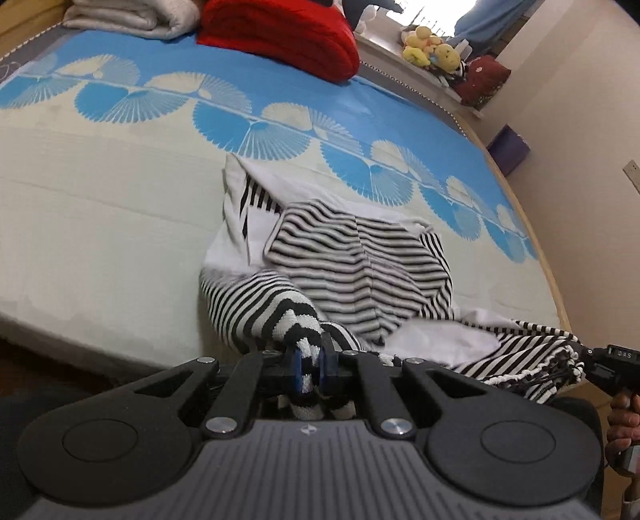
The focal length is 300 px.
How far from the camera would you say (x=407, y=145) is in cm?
86.0

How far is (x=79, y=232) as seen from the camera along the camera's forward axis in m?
0.32

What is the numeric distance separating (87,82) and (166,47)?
11.80 inches

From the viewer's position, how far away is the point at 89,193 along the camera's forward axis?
35.1 cm

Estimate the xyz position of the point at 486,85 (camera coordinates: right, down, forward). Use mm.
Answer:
(930, -939, 1179)

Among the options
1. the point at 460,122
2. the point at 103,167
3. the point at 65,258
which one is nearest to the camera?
the point at 65,258

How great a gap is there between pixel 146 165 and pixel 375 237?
41.1 centimetres

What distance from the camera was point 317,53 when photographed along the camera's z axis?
2.617 feet

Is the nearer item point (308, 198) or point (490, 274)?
point (308, 198)

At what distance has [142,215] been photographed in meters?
0.38

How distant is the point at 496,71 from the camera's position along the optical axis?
3.642ft

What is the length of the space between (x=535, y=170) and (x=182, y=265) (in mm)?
1641

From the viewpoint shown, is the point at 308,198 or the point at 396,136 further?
the point at 396,136

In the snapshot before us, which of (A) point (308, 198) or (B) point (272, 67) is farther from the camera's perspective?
(B) point (272, 67)

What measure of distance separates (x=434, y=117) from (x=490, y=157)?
1.103 ft

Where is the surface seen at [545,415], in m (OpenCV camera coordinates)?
(0.057, 0.038, 0.048)

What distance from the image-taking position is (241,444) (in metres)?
0.05

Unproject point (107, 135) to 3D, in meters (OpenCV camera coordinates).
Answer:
(-0.375, -0.229, 0.412)

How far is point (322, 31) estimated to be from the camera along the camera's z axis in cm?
72.4

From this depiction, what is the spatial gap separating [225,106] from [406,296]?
1.795 feet

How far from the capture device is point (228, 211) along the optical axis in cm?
44.2

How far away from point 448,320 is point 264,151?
473 millimetres

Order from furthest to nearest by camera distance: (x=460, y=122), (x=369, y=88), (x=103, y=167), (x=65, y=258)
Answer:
1. (x=460, y=122)
2. (x=369, y=88)
3. (x=103, y=167)
4. (x=65, y=258)
